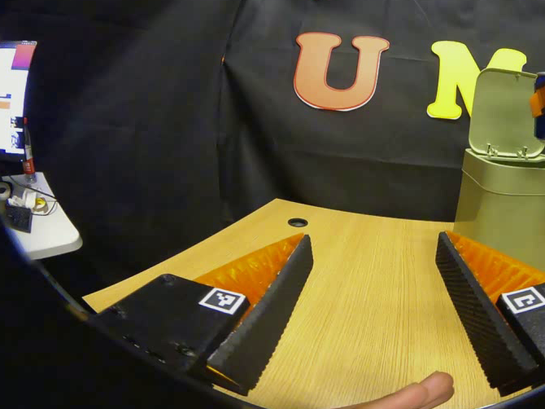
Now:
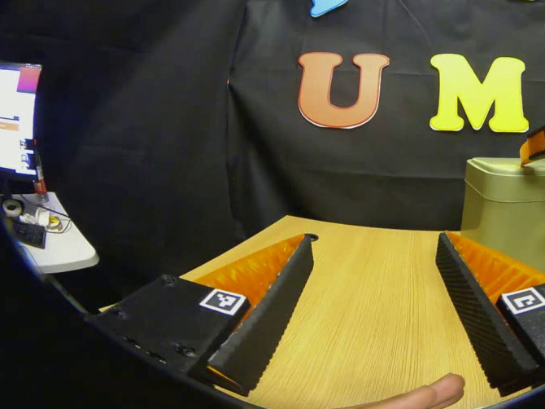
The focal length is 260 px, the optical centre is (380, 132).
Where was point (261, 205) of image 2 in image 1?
[250, 187]
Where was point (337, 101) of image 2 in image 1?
[333, 82]
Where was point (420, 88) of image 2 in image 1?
[420, 74]
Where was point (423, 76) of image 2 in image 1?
[423, 62]
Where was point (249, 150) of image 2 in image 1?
[241, 130]
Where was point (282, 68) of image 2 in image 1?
[280, 47]
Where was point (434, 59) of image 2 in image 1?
[435, 46]
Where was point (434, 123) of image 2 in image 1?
[432, 110]
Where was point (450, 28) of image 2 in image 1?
[453, 16]
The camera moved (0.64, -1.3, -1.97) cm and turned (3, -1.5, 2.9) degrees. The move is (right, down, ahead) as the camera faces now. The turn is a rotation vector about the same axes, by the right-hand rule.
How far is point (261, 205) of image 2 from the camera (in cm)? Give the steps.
Match in image 1: (250, 187)
Lens distortion: too large to triangulate
Depth ≈ 83.9 cm
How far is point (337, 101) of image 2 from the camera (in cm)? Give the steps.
Match in image 1: (333, 82)
Lens distortion: too large to triangulate
Depth ≈ 85.3 cm
